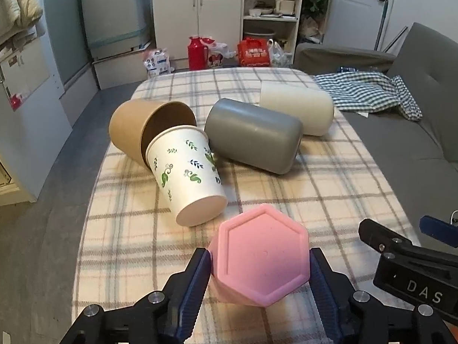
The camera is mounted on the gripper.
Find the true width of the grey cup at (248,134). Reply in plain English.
Around 0.066 m, I'd say.

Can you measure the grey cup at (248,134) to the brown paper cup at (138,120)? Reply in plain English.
Approximately 0.118 m.

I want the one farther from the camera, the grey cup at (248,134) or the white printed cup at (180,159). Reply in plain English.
I think the grey cup.

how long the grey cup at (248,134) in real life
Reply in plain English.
Somewhere around 0.106 m.

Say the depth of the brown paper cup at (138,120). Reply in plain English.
Roughly 0.206 m.

